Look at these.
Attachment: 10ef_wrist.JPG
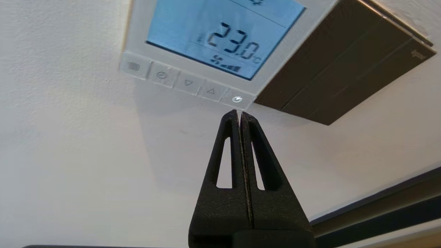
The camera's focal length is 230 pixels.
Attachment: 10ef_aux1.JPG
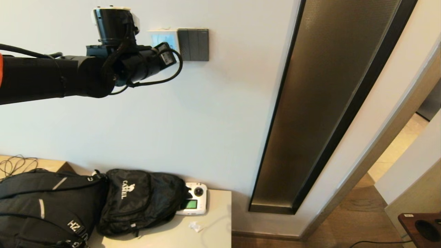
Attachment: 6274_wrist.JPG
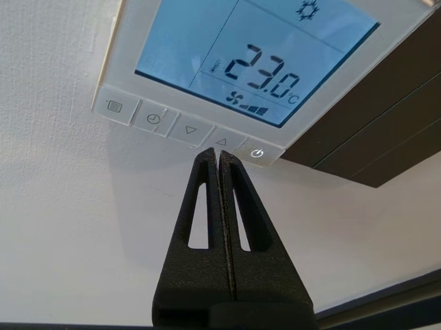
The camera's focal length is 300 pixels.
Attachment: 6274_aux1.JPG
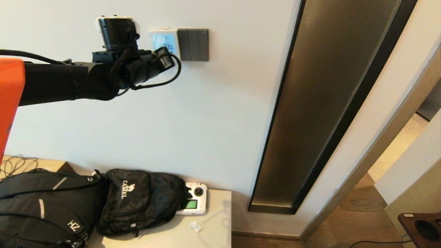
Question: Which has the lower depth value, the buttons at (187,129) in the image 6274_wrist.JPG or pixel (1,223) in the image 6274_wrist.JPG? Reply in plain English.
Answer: The buttons at (187,129) in the image 6274_wrist.JPG is closest.

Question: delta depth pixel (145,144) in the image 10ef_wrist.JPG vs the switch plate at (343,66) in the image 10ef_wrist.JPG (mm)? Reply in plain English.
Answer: It's 76 mm farther away.

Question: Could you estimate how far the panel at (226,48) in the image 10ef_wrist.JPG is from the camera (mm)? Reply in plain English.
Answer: Maybe 125 mm.

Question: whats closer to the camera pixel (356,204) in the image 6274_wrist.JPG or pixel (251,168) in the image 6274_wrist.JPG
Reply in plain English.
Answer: Pixel (251,168) in the image 6274_wrist.JPG is closer to the camera.

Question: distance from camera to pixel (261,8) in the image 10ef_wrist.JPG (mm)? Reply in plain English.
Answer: Looks like 109 mm.

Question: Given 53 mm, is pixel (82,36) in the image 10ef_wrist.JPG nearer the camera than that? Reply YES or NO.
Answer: NO

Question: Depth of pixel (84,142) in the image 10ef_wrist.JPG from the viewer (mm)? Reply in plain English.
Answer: 210 mm.

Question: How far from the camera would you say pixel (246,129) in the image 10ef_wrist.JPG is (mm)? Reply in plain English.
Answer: Depth: 110 mm.

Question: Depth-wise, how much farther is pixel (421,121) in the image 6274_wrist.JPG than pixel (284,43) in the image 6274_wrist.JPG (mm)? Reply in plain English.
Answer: It's 42 mm deeper.

